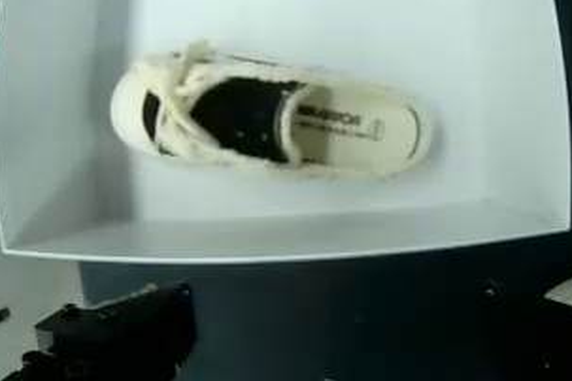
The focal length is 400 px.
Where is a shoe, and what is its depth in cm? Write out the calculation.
Location: (197, 104)
Opposite edges: (260, 166), (283, 66)
Size in the image = sqrt((283 - 260)^2 + (166 - 66)^2) = 103 px
True size: about 7.1 cm
Depth = focal length * true size / size in the image = 400 * 7.1 / 103 = 27.6 cm
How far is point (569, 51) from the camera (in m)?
0.349
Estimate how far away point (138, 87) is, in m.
0.281
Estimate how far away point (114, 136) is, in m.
0.337
